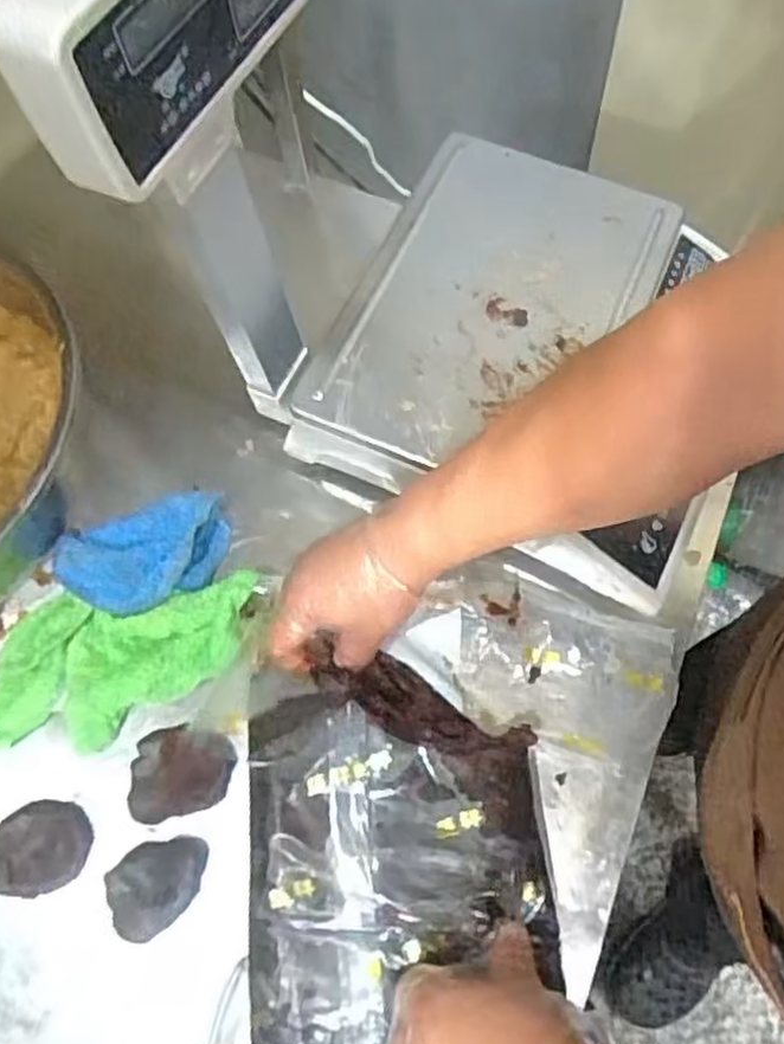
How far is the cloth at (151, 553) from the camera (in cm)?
61.0
